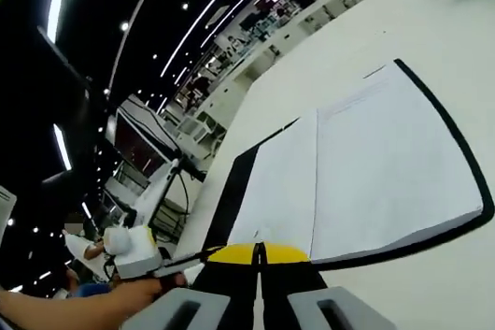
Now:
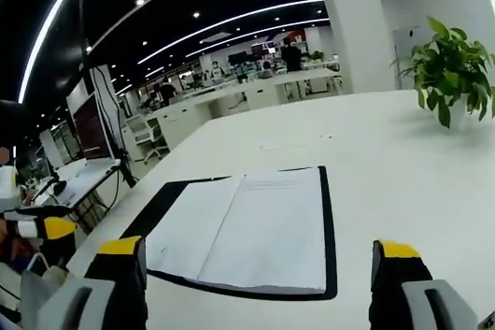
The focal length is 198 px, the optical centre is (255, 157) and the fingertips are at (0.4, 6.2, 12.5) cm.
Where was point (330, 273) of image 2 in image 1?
[479, 180]
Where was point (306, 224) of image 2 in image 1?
[422, 124]
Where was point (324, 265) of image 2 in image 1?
[470, 172]
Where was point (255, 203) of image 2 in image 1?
[346, 127]
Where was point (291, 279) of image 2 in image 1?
[442, 210]
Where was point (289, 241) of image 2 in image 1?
[414, 154]
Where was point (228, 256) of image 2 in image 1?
[342, 209]
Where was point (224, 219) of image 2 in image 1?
[317, 165]
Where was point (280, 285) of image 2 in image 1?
[431, 225]
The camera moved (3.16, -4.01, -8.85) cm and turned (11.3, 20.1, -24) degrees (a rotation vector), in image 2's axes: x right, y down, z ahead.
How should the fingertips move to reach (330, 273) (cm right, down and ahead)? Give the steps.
In image 1: (479, 180)
Lens distortion: too large to triangulate
Depth by eye ≈ 22.0 cm
Right of the camera ≈ 10.1 cm
Down from the camera ≈ 15.6 cm
From the fingertips = (right, down, depth) − fingertips = (10.1, 15.6, 22.0) − (0.4, 6.2, 12.5) = (9.7, 9.4, 9.5) cm
Between the fingers? no
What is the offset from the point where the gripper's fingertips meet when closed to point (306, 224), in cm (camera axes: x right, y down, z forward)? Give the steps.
In image 1: (422, 124)
Lens distortion: too large to triangulate
Depth by eye ≈ 30.4 cm
Right of the camera ≈ 8.5 cm
Down from the camera ≈ 11.0 cm
From the fingertips = (right, down, depth) − fingertips = (8.5, 11.0, 30.4) − (0.4, 6.2, 12.5) = (8.1, 4.8, 17.9) cm
Between the fingers? no
